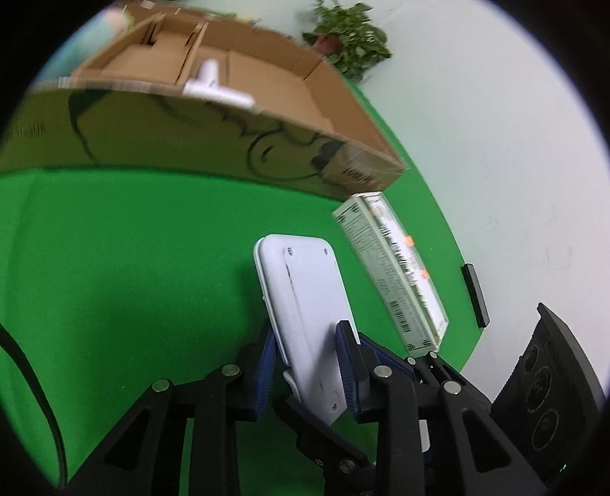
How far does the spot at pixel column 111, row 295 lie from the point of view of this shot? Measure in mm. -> It's about 94 millimeters away.
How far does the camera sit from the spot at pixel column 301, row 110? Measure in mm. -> 298 millimeters from the camera.
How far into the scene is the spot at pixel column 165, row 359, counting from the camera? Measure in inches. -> The camera is 4.0 inches from the spot at pixel column 165, row 359.
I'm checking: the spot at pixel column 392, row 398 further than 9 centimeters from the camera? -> No
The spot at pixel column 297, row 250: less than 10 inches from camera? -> Yes
